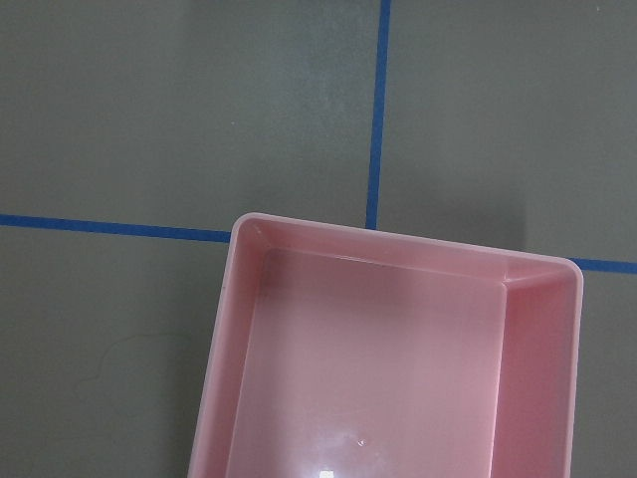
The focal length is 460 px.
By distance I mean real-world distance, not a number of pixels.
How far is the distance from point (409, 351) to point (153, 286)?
238 mm

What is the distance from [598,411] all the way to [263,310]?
311 mm

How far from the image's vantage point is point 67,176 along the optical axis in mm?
434

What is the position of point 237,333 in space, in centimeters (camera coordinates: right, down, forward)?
(-6.6, 7.6, 36.8)

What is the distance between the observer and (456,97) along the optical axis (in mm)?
449

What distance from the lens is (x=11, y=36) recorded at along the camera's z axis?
0.455 m

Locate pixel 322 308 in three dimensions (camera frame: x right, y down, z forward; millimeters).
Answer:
(3, 64, 415)

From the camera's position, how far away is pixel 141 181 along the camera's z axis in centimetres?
43.3

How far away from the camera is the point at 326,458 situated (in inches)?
15.58

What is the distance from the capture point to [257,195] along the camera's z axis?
0.432m

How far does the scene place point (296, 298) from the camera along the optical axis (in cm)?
41.6

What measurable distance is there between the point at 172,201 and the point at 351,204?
168 mm

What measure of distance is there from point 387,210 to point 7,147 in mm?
366

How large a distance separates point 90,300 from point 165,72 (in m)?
0.228

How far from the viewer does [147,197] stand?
16.97 inches

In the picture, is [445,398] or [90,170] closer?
[445,398]

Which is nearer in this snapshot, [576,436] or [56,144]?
[576,436]

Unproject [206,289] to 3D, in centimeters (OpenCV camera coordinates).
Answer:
(-10.3, 4.7, 41.9)

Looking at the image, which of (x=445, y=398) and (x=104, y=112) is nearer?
(x=445, y=398)

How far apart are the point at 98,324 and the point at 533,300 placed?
1.237 feet

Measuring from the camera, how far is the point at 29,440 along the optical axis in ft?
1.308
